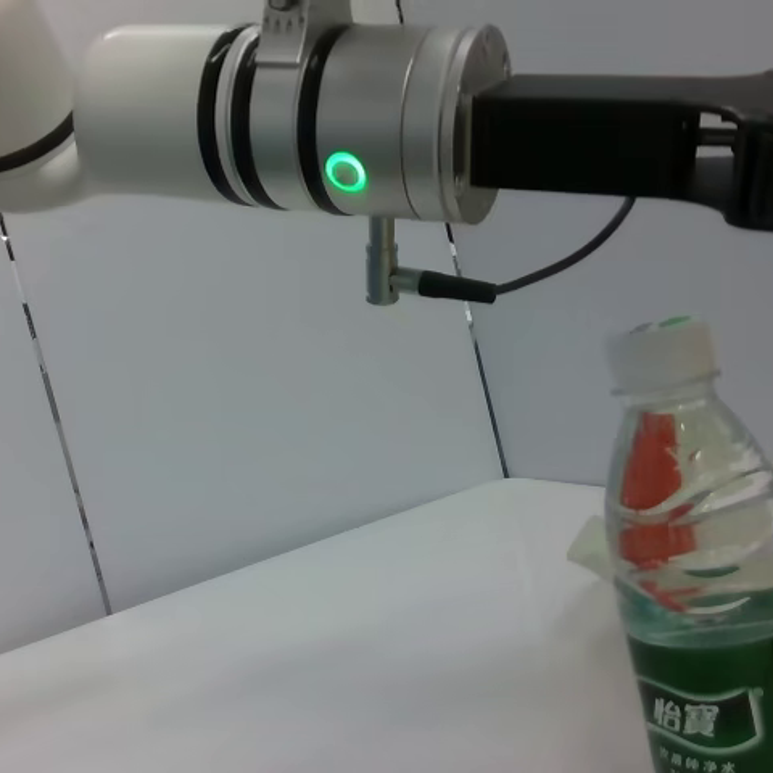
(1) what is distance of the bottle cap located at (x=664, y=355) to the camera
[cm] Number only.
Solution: 29.6
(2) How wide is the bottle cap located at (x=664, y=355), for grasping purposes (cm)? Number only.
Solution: 2.0
